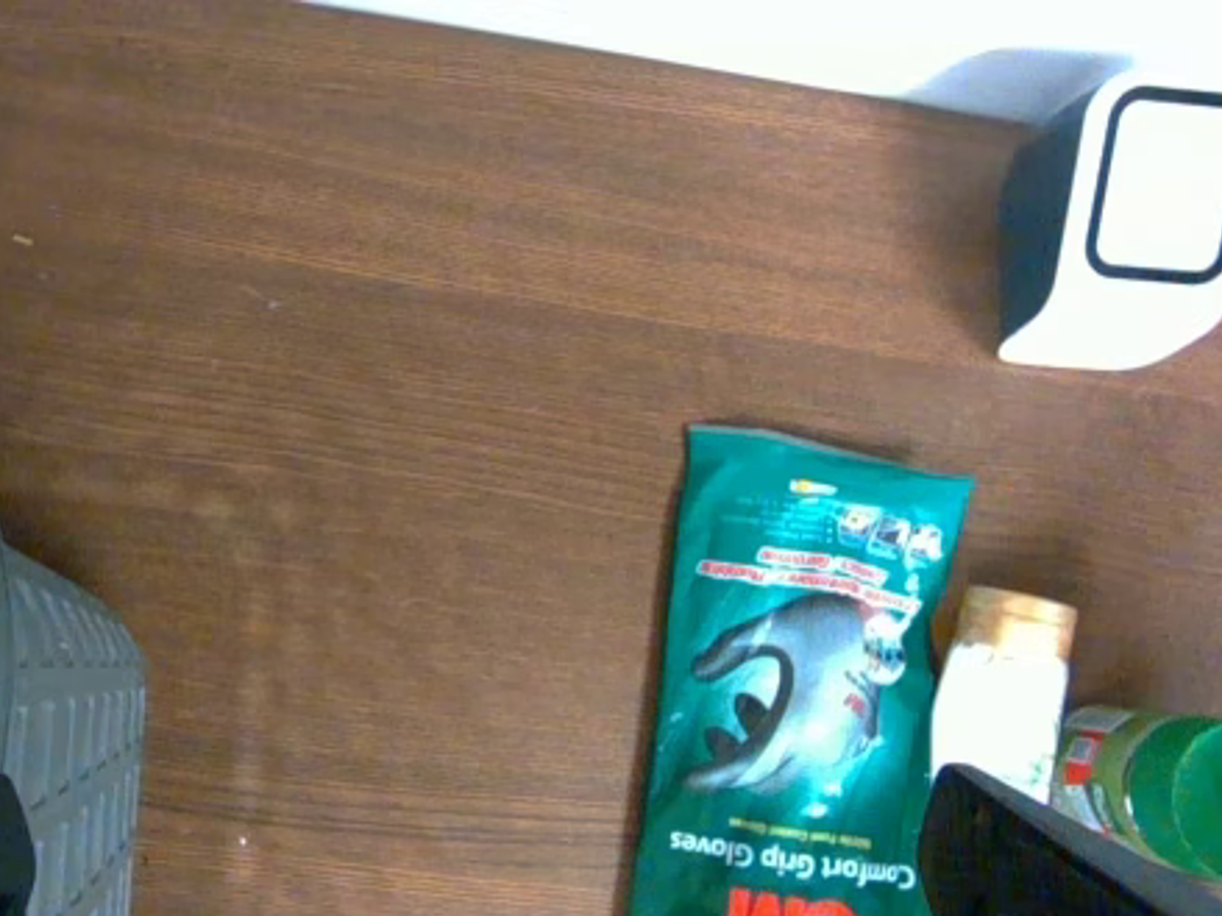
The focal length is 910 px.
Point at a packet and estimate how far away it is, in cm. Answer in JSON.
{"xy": [778, 914], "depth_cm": 40.4}
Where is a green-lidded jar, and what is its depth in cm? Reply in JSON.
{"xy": [1187, 783], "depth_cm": 36.6}
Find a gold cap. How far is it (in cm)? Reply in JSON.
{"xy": [1014, 622], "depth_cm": 41.5}
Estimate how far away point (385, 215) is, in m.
0.47
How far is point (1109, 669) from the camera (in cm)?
46.0
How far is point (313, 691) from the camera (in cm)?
42.6
